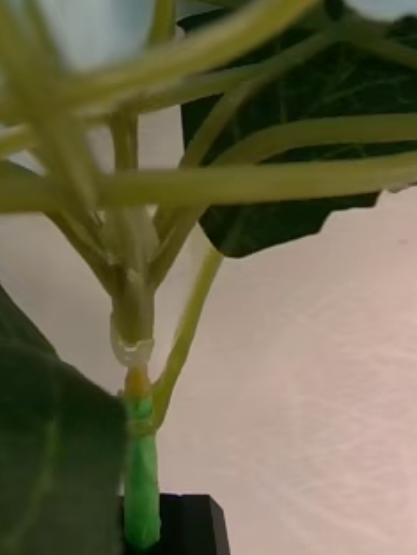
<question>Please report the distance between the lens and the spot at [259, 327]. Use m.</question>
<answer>0.116 m</answer>
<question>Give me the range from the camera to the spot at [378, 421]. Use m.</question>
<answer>0.126 m</answer>
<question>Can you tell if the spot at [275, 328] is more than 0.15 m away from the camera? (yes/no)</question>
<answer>No</answer>
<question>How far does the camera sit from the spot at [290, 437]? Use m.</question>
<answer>0.125 m</answer>
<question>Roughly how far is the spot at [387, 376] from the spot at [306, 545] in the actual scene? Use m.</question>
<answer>0.035 m</answer>
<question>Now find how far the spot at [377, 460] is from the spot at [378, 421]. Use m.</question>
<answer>0.008 m</answer>
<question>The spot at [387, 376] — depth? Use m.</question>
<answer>0.123 m</answer>
